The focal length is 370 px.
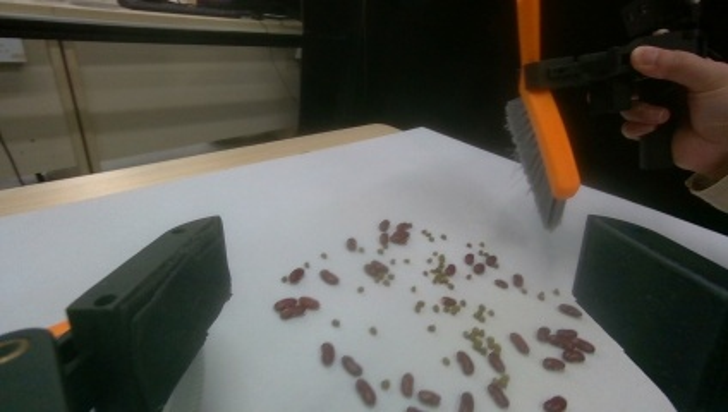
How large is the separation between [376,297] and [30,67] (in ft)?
4.36

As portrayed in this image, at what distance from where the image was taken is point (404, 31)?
1178 millimetres

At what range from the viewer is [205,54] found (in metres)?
1.41

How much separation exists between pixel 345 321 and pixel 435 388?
0.234 feet

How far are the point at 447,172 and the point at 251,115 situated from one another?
1345 mm

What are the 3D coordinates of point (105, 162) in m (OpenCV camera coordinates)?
(-0.915, -0.153, 1.314)

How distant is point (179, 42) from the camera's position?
105.3 centimetres

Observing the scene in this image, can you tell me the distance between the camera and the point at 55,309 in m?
0.23

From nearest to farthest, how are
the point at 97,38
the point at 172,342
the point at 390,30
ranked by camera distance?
the point at 172,342 < the point at 97,38 < the point at 390,30

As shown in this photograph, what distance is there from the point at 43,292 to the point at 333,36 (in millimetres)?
1426

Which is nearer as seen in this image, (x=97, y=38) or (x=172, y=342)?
(x=172, y=342)

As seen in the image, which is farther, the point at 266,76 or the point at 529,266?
the point at 266,76

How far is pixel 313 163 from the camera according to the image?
19.26 inches

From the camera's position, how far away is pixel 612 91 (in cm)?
31.0

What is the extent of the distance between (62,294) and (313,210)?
0.21m

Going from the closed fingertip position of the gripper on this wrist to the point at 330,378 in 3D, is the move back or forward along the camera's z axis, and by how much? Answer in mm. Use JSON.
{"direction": "forward", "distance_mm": 103}

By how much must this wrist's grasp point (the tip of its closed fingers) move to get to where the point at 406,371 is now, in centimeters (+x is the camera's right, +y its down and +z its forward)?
(1.6, 9.5, 11.4)

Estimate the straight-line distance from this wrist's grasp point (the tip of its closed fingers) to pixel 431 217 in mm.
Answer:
296

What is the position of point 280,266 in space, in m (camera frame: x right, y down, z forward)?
(-0.065, 0.049, 0.296)

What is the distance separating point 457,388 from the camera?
0.724 ft

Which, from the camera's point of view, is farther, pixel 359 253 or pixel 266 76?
pixel 266 76

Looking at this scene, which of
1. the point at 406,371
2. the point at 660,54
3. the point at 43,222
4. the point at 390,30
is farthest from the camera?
the point at 390,30

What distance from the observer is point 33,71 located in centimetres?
107.4

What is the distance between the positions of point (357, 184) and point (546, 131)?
0.705ft

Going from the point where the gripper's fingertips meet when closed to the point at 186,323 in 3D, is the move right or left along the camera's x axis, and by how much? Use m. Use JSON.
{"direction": "left", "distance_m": 0.044}

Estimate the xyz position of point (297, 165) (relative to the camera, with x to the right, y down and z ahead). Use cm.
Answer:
(-8.3, -5.1, 47.8)

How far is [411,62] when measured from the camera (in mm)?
1163
